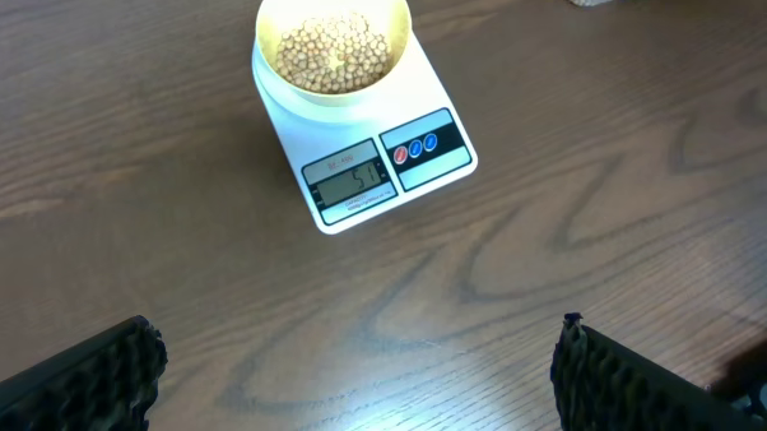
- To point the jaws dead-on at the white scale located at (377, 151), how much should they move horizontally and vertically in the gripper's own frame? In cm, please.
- Move the gripper 1.3 centimeters to the right and 4.5 centimeters down.
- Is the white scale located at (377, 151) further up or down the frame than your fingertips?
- The white scale located at (377, 151) is further up in the frame.
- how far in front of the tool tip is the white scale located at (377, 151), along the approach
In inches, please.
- 10.6 inches or so.
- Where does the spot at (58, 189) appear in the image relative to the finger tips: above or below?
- In the image, the spot at (58, 189) is above the finger tips.
